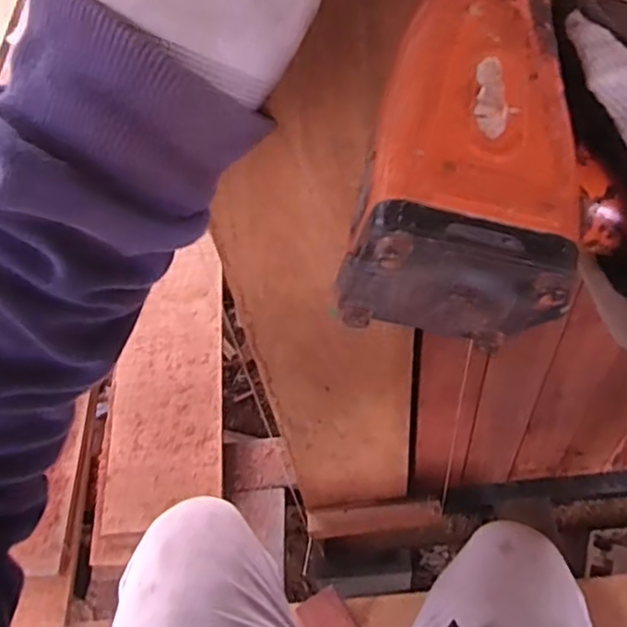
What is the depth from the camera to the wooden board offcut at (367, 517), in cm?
84.9
